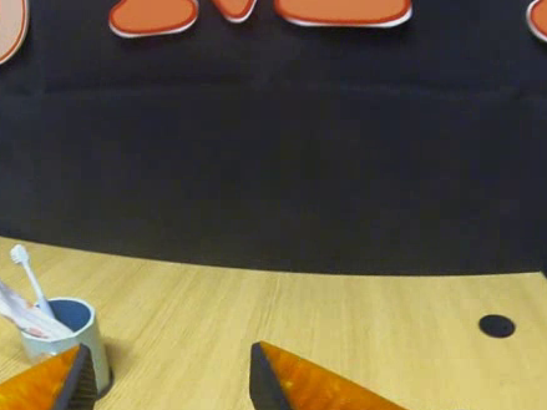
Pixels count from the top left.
Question: Tell me the distance between the camera and pixel 175,152. Use cm. Tell me briefly.
Answer: Estimated at 47.7 centimetres.

Question: Which object has the greater depth, pixel 29,117 or pixel 24,218? Answer in a sentence.
Answer: Pixel 24,218 is more distant.

Question: Pixel 187,50 — depth (cm)? Tell me briefly.
Answer: Depth: 41.5 centimetres.

